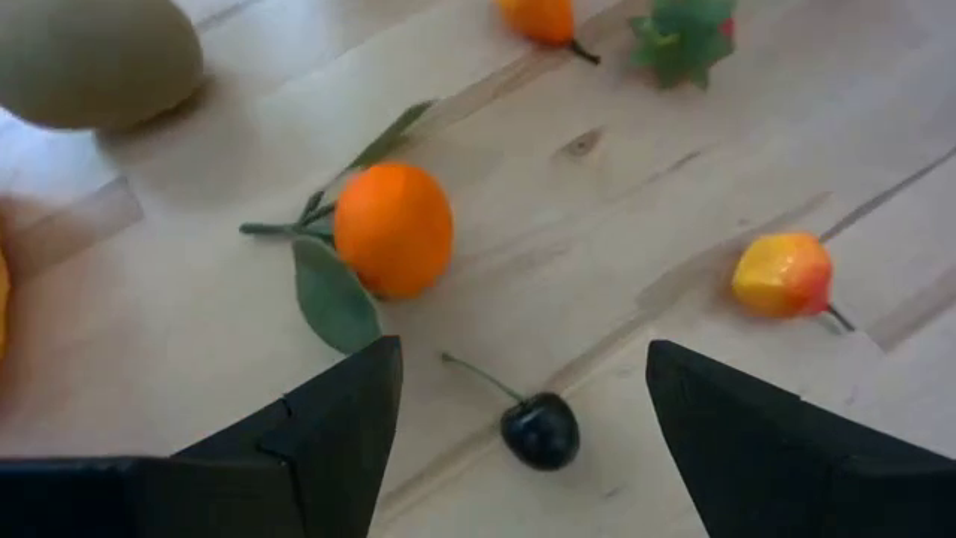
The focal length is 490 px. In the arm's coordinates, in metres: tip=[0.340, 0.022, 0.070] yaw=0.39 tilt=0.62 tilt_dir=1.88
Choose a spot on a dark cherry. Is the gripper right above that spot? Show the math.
Dark cherry: pixel (539, 431)
Going straight down, the gripper lands at: (501, 375)
Offset right in the picture ≈ 0.011 m
Offset up in the picture ≈ -0.018 m
Picture right, in the arm's axes = (cos(yaw), sin(yaw)) = (cos(0.39), sin(0.39)) = (0.925, 0.380)
Picture up, in the arm's axes = (-sin(yaw), cos(yaw)) = (-0.380, 0.925)
Move = offset right · picture right + offset up · picture up = 0.011 · (0.925, 0.380) + (-0.018) · (-0.380, 0.925) = (0.017, -0.012) m
Target = tip + move = (0.340, 0.022) + (0.017, -0.012) = (0.357, 0.010) m
Length of the move = √(0.017² + (-0.012)²) = 0.021 m
Lined up (within 0.02 m)? 0.021 ≥ 0.02, so no
